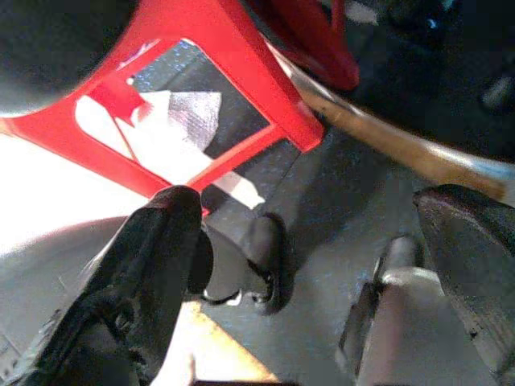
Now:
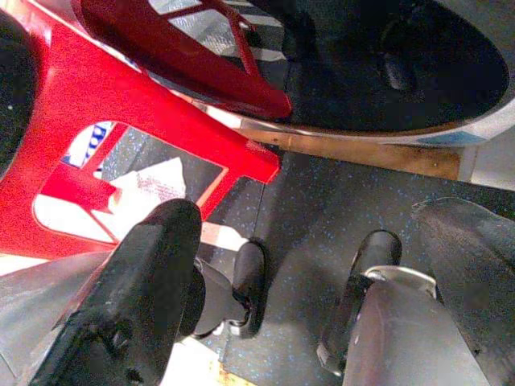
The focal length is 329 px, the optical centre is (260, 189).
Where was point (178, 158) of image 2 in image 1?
[219, 94]
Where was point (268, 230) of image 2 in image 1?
[288, 199]
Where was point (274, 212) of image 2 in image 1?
[300, 183]
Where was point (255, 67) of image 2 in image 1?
[341, 24]
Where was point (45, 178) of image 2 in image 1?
[98, 82]
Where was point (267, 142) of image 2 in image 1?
[316, 109]
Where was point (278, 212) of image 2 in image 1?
[303, 184]
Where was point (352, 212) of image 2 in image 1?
[379, 211]
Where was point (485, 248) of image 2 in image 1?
on the gripper
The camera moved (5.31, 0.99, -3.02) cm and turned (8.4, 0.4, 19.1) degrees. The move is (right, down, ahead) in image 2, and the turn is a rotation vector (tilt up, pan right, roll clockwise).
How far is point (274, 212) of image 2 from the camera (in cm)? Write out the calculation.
Same point in image 1: (300, 183)
Lens distortion: small
Without the rotation = (300, 183) rotated by (-8.4, -0.4, -19.1) degrees = (302, 218)
Parallax in x = 302 - 274 = 28 px
Pixels from centre = 302 - 260 = 42 px
Depth = (focal length * move right - pixels from centre * move ahead) / parallax = (329 * 5.31 - 42 * (-3.02)) / 28 = (1746.99 - (-126.84)) / 28 = 1873.83 / 28 = 66.9 cm
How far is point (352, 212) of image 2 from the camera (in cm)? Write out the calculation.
Same point in image 1: (379, 211)
Lens distortion: small
Without the rotation = (379, 211) rotated by (-8.4, -0.4, -19.1) degrees = (386, 219)
Parallax in x = 386 - 352 = 34 px
Pixels from centre = 386 - 260 = 126 px
Depth = (focal length * move right - pixels from centre * move ahead) / parallax = (329 * 5.31 - 126 * (-3.02)) / 34 = (1746.99 - (-380.52)) / 34 = 2127.51 / 34 = 62.6 cm
